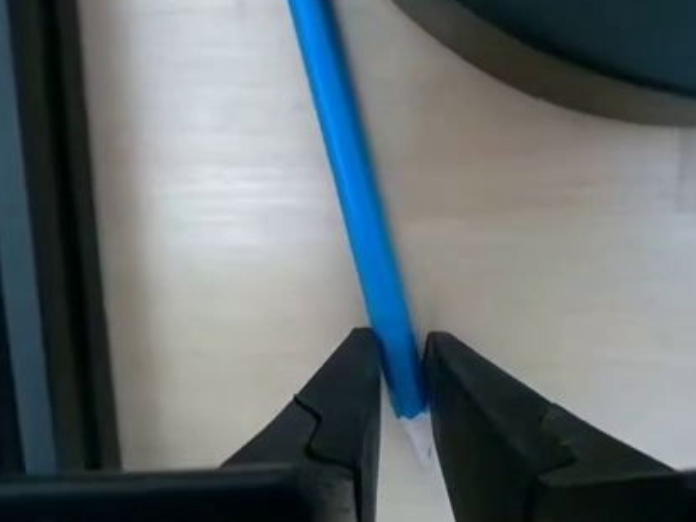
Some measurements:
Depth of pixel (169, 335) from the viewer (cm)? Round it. 11 cm
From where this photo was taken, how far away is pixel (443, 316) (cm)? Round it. 10 cm
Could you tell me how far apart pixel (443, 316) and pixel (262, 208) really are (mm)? 39 mm
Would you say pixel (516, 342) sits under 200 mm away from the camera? yes
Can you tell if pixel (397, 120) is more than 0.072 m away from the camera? yes
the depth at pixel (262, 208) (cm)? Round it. 10 cm
